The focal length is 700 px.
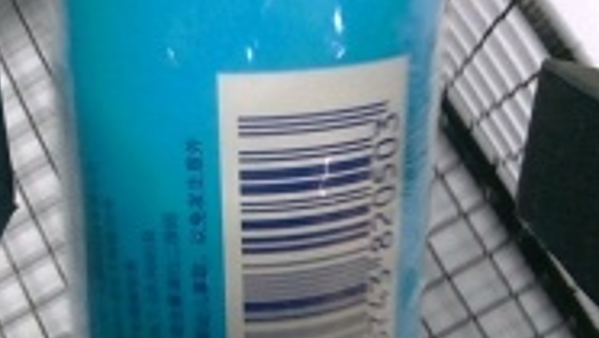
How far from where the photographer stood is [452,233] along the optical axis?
21.0 centimetres

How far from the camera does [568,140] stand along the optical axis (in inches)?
3.96

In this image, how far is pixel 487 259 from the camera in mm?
209

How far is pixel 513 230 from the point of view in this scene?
8.25 inches

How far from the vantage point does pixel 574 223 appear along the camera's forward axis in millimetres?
100

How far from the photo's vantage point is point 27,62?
0.709ft

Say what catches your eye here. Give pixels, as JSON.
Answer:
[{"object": "barcode label", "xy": [307, 262]}]

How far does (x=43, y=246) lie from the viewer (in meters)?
0.215

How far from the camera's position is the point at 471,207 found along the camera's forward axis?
0.211 m
